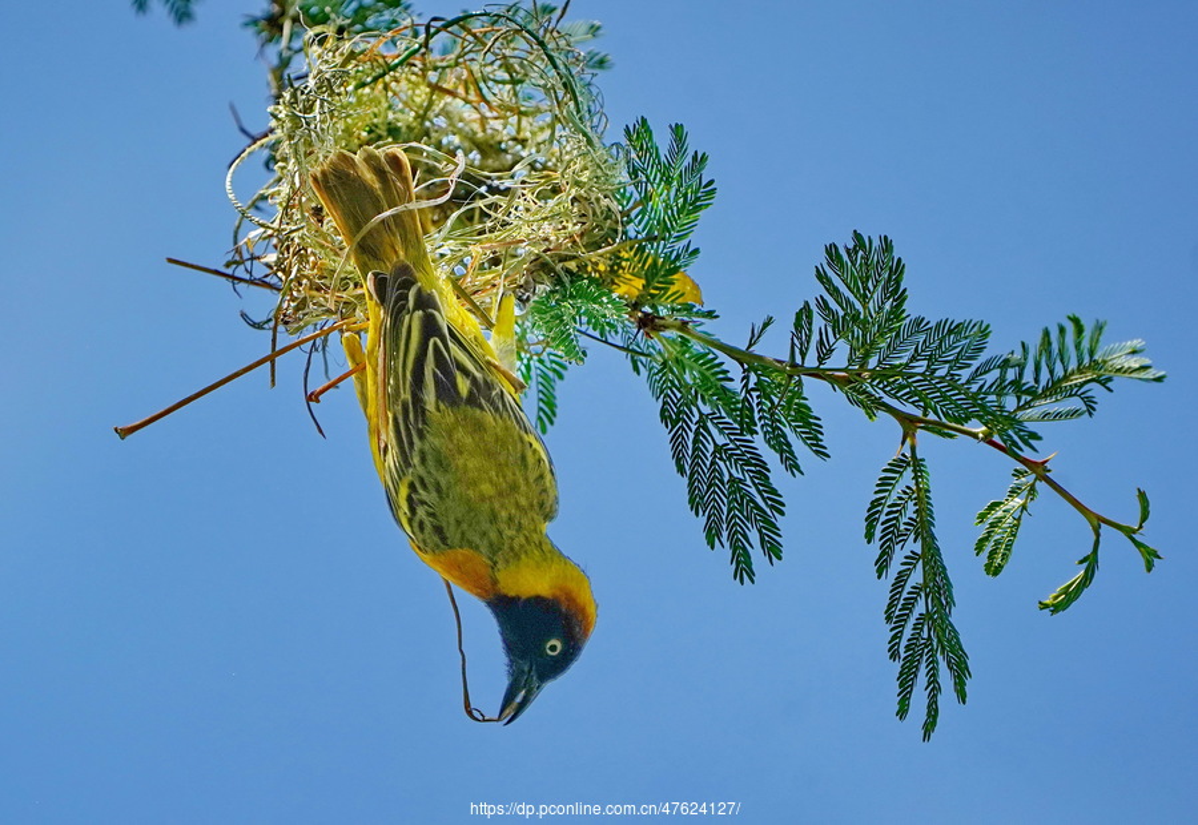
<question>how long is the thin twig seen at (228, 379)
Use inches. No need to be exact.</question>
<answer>2 in</answer>
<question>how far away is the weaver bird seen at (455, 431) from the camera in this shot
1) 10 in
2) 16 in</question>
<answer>2</answer>
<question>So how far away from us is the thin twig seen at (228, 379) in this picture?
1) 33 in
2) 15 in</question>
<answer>2</answer>
